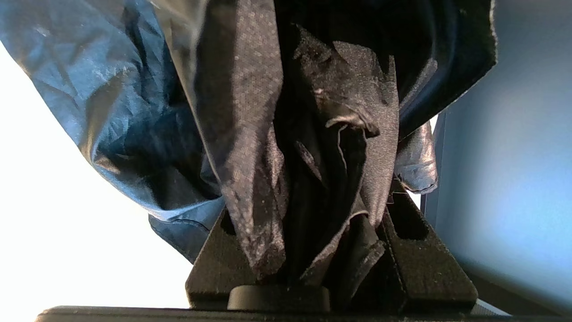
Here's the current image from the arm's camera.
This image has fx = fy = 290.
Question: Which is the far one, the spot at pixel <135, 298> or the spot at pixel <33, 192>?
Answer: The spot at pixel <135, 298> is more distant.

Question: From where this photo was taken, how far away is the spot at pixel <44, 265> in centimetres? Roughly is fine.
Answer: Depth: 23 centimetres.

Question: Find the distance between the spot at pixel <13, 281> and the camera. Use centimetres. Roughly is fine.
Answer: It's 22 centimetres away.

